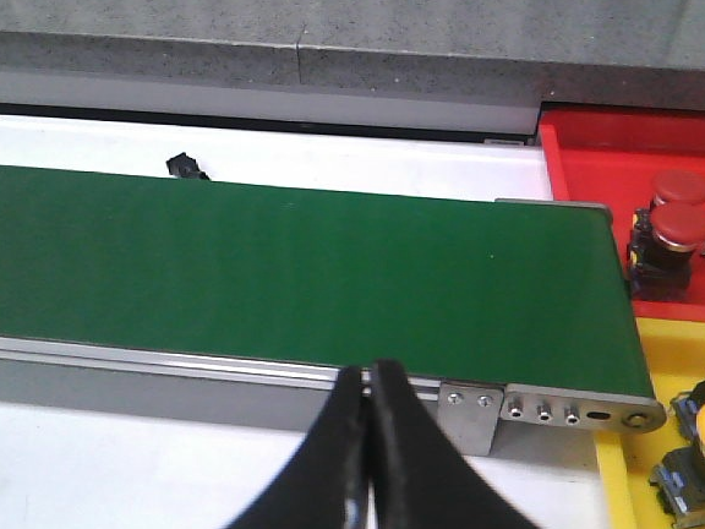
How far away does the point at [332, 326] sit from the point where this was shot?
34 centimeters
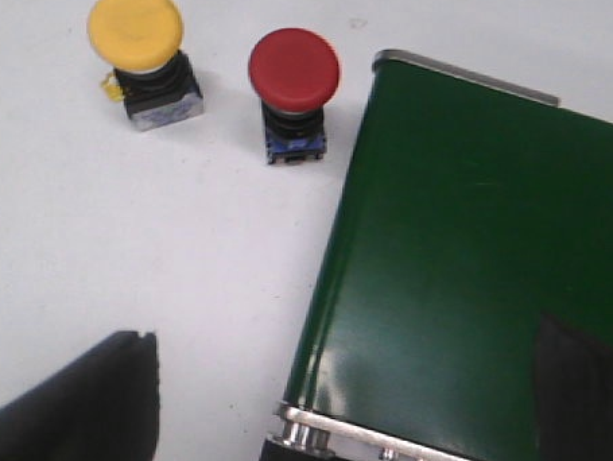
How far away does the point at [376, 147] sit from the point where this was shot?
28 centimeters
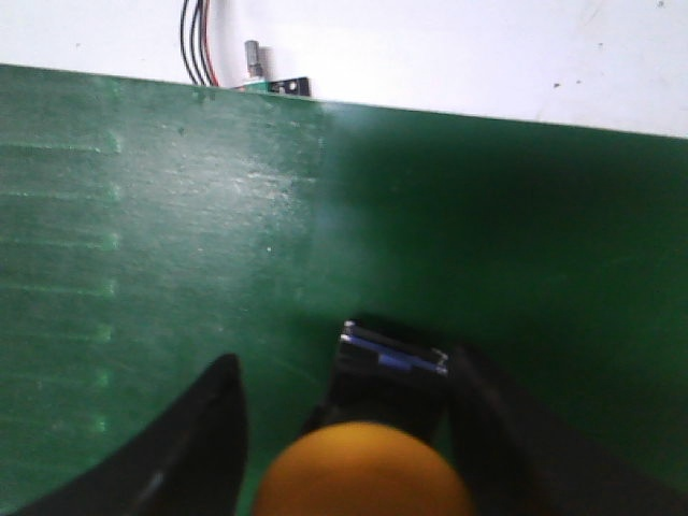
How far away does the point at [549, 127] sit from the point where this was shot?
15 centimeters
